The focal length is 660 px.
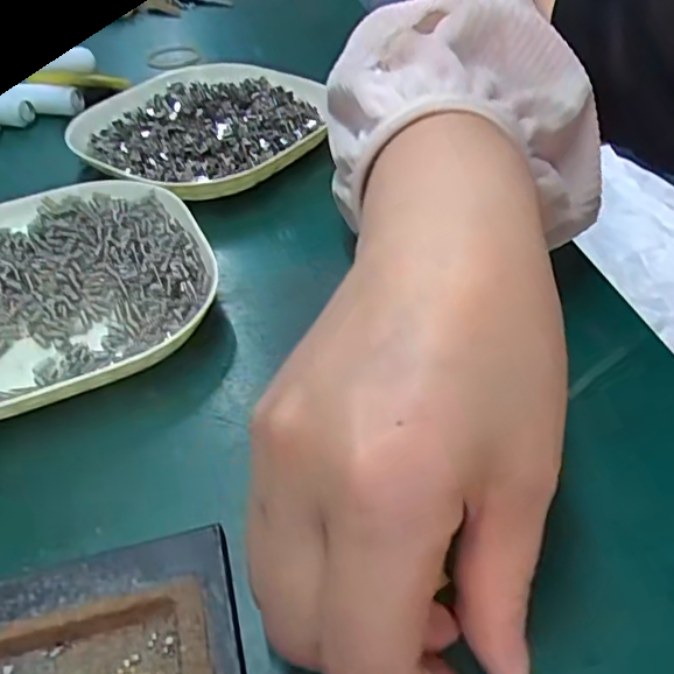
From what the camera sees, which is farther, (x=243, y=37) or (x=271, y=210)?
(x=243, y=37)

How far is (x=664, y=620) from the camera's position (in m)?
0.18

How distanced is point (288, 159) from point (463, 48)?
0.14m

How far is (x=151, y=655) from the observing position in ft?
0.59

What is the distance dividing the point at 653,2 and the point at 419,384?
0.20 meters

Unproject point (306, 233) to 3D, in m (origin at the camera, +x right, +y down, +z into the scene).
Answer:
(-0.016, -0.053, 0.339)

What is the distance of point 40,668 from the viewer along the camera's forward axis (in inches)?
7.11

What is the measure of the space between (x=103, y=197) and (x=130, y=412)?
0.445 ft

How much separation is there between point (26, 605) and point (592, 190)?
24.3cm

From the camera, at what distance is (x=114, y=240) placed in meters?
0.32

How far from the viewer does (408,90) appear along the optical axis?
0.23 m

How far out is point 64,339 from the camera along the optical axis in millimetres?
275

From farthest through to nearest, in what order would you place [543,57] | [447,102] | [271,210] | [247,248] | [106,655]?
[271,210]
[247,248]
[543,57]
[447,102]
[106,655]

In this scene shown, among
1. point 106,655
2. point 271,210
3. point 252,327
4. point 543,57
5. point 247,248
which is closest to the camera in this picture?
point 106,655

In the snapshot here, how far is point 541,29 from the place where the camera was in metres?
0.25

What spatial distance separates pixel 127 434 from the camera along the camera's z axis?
246 millimetres

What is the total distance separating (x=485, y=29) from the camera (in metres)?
0.24

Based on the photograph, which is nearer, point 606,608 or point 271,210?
point 606,608

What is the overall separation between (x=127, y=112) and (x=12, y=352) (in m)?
0.20

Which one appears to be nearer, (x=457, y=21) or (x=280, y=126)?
(x=457, y=21)

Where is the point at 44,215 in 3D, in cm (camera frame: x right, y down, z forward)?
(-14.5, -6.0, 32.7)

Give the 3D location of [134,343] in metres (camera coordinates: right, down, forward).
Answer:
(-0.083, 0.003, 0.271)

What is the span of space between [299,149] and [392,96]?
0.448 feet
